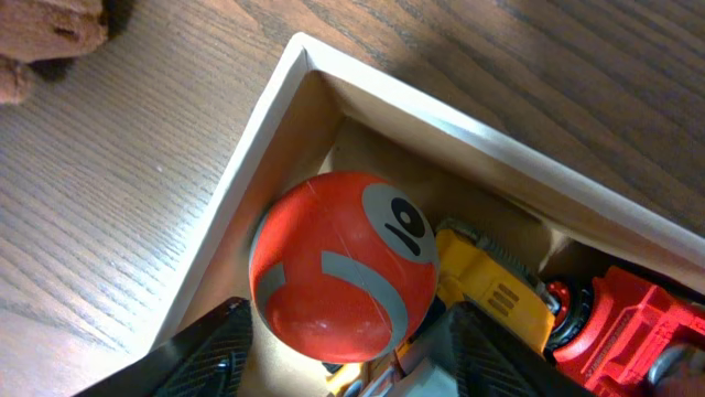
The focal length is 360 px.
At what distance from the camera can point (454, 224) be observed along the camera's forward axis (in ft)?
0.484

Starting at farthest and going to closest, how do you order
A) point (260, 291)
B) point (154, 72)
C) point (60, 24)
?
point (154, 72) > point (60, 24) > point (260, 291)

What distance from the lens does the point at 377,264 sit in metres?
0.095

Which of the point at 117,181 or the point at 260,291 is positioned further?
the point at 117,181

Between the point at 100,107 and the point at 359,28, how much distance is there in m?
0.137

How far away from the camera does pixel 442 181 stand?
169mm

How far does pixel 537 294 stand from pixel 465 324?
74mm

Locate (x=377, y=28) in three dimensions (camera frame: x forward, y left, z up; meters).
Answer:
(0.167, -0.013, 0.079)

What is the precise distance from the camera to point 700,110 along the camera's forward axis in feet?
0.520

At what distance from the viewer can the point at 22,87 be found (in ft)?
0.523

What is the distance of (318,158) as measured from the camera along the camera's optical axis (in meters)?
0.154

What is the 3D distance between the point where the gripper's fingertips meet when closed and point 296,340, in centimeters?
1.4

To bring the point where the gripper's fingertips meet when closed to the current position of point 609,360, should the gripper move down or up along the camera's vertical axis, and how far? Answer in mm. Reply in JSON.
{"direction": "down", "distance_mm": 24}

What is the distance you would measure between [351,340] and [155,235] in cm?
13.6

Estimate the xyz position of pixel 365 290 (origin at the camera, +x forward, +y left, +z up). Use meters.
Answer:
(0.093, -0.004, -0.024)

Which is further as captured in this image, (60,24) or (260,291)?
(60,24)

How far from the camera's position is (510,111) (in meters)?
0.166

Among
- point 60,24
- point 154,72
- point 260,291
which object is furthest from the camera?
point 154,72

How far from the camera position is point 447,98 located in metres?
0.167

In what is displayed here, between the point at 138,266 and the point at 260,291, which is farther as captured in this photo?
the point at 138,266

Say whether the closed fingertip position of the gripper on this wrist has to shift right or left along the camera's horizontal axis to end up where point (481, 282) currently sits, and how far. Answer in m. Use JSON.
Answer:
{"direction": "right", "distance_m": 0.048}

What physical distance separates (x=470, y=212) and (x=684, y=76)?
0.111 m

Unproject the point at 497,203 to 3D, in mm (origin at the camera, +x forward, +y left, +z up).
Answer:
(168, -70, -3)

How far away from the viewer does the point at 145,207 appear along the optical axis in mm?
183

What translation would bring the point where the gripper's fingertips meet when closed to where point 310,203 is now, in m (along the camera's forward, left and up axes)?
(0.007, 0.011, 0.033)

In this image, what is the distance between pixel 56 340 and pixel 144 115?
0.132 metres

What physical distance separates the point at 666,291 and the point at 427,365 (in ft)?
0.334
